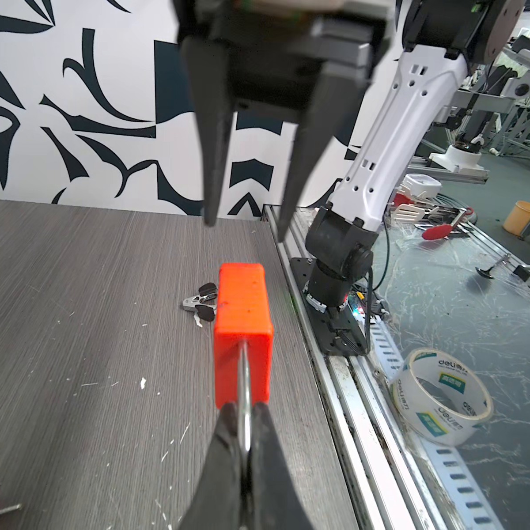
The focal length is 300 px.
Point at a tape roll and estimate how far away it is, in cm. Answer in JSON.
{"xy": [447, 425], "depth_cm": 31.1}
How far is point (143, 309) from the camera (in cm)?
42.5
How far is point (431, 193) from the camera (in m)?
0.890
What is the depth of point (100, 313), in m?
0.407
